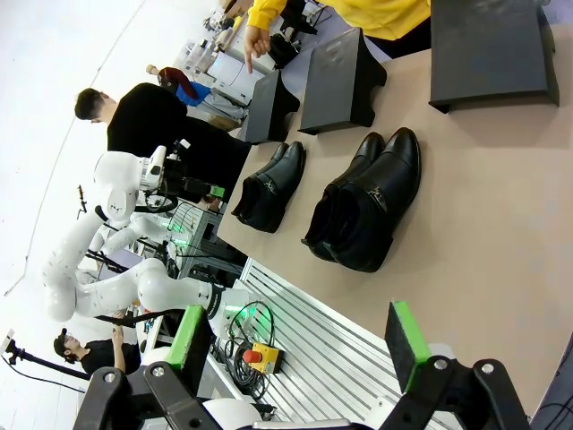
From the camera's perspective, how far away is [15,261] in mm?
3915

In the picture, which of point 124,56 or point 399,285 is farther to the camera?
point 124,56

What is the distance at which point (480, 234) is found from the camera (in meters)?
0.40

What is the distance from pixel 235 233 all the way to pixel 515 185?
35.57 inches

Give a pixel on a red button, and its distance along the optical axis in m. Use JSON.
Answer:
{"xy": [258, 356], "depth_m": 0.852}

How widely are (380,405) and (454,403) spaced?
1.862ft

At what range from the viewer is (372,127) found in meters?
0.69

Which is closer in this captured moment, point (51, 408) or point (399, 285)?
point (399, 285)

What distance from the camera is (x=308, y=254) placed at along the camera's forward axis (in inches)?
28.26

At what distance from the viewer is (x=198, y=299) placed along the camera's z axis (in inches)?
41.66

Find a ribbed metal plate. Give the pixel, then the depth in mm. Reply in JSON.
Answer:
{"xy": [339, 357], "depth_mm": 709}

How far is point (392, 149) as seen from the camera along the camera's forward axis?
54.0 centimetres

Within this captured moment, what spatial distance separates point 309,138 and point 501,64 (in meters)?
0.61

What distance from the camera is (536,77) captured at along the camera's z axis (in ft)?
1.01

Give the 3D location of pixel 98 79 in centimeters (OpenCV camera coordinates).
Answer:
(-283.7, -214.0, 398.6)

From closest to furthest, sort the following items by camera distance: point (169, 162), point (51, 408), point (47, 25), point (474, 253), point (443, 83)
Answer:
point (474, 253), point (443, 83), point (169, 162), point (51, 408), point (47, 25)

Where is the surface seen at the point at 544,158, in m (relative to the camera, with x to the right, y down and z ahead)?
(0.350, -0.086, 0.336)

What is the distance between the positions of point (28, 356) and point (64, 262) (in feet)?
1.45

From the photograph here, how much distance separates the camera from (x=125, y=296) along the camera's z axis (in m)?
0.96
